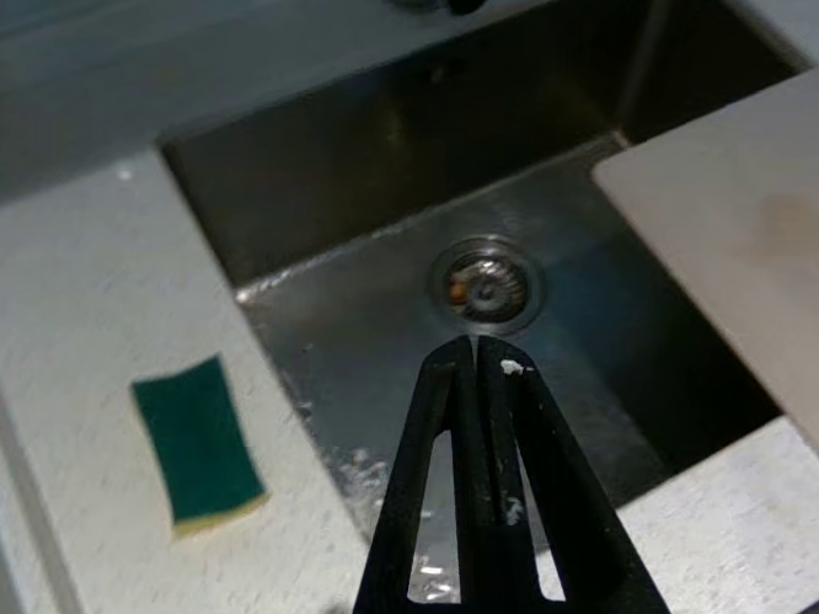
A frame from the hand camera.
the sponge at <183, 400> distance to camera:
0.486 meters
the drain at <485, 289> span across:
0.112 meters
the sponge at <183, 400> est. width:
0.049 meters
